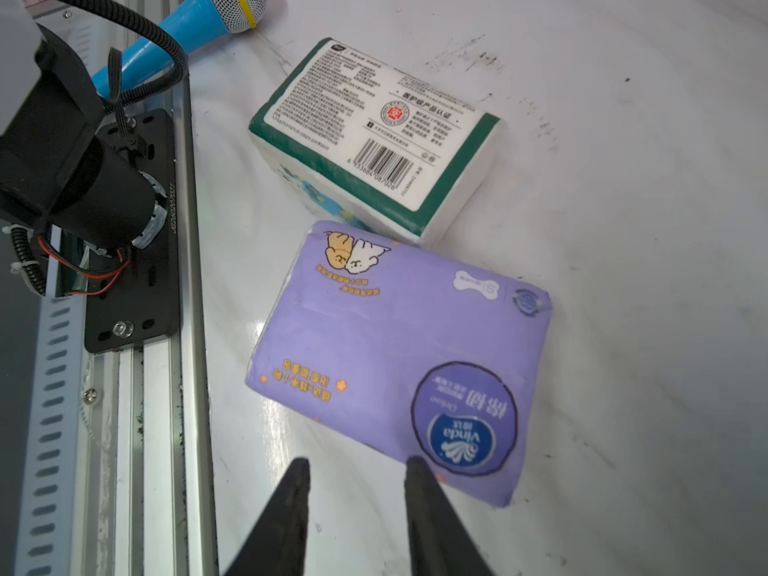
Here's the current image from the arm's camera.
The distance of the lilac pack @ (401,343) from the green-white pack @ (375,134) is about 0.12 m.
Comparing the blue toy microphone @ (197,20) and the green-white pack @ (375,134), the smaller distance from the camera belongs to the green-white pack.
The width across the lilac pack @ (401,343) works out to 0.13 m.
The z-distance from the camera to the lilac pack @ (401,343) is 0.16 m.
